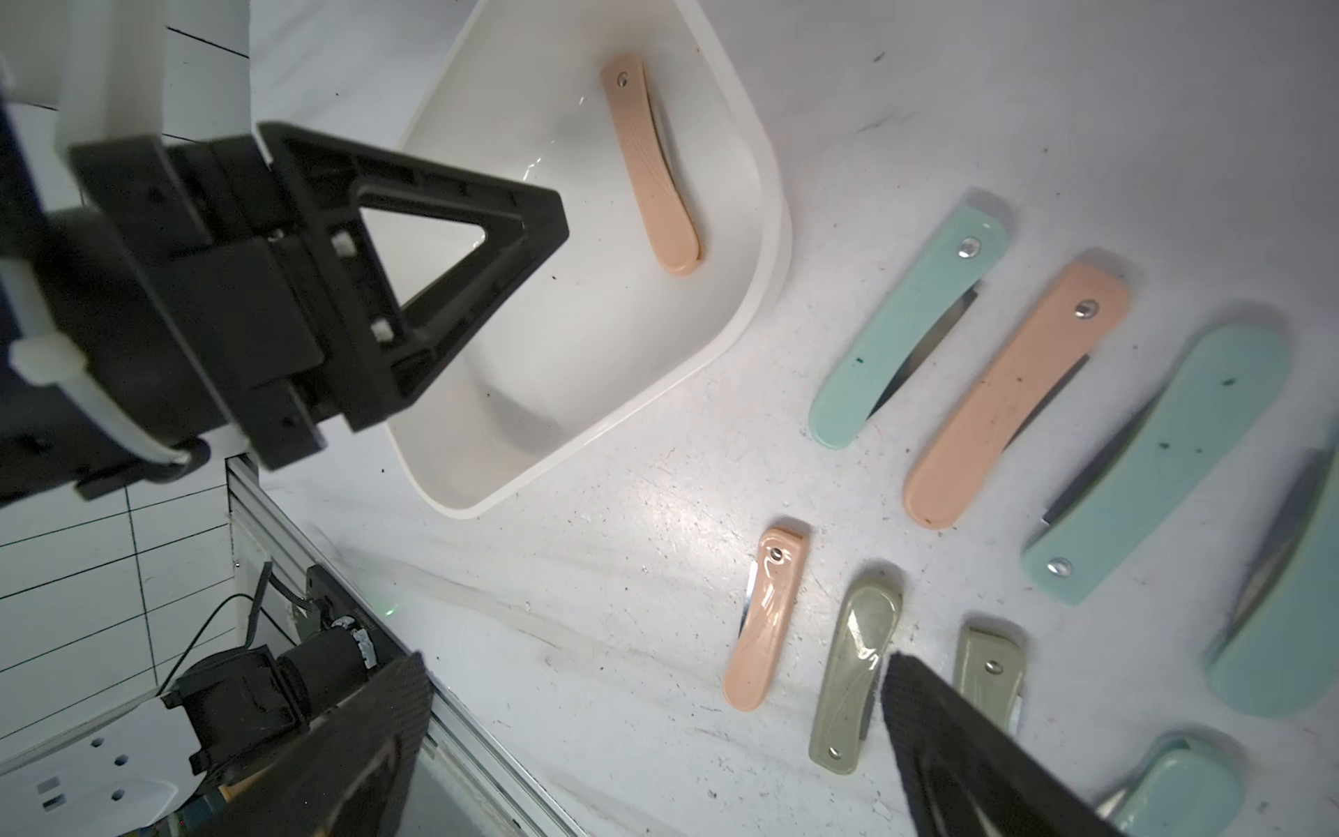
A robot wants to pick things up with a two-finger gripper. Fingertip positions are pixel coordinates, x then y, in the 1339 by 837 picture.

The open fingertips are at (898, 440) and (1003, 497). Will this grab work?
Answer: Yes

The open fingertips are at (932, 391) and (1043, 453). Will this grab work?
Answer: Yes

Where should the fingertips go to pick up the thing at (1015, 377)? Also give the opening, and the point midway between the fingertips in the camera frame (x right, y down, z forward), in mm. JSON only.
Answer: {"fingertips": [[938, 373], [1058, 445]], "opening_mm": 45, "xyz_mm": [129, -4, 175]}

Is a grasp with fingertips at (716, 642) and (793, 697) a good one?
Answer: Yes

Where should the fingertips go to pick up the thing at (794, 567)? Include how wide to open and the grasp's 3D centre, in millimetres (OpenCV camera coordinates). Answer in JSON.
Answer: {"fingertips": [[726, 607], [805, 651]], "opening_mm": 43, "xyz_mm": [58, 100, 240]}

